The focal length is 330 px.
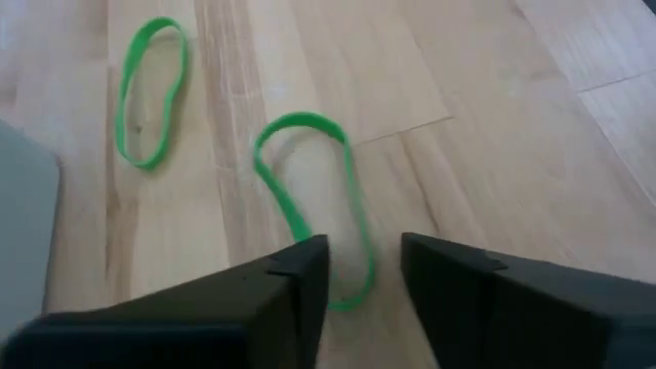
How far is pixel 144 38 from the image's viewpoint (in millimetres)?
149

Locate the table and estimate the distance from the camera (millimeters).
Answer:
(492, 122), 114 millimeters

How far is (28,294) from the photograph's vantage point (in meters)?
0.11

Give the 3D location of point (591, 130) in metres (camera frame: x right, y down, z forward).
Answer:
(0.086, -0.019, 0.108)

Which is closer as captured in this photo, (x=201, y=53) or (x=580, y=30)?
(x=580, y=30)

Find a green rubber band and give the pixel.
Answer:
(312, 200)

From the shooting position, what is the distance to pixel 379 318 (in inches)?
3.89

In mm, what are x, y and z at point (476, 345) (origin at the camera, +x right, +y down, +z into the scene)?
(28, 31, 64)

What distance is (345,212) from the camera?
0.11 m

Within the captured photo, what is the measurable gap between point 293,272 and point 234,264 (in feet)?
0.17

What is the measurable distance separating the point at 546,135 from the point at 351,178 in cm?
6.7

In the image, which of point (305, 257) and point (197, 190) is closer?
point (305, 257)

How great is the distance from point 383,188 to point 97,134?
0.12 meters

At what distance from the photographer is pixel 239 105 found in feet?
0.43

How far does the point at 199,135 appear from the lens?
0.13 metres

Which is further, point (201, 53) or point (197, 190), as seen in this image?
point (201, 53)

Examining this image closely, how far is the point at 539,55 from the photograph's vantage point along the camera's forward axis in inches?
4.74

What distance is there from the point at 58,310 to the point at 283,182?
0.09 m

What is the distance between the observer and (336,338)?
0.10 metres
